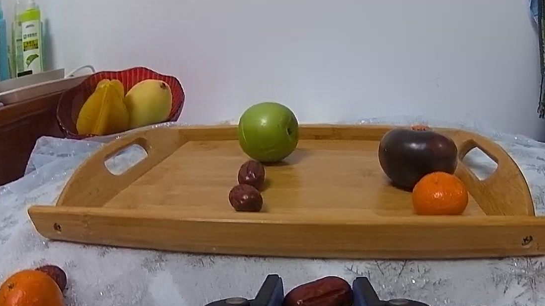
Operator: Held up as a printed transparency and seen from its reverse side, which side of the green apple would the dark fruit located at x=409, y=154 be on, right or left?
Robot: left
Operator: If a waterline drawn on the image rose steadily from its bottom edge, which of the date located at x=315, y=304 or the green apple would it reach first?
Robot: the date
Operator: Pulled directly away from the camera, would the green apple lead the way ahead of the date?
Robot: yes
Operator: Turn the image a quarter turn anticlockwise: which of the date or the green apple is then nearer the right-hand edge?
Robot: the date
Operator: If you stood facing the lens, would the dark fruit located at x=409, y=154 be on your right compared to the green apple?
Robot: no
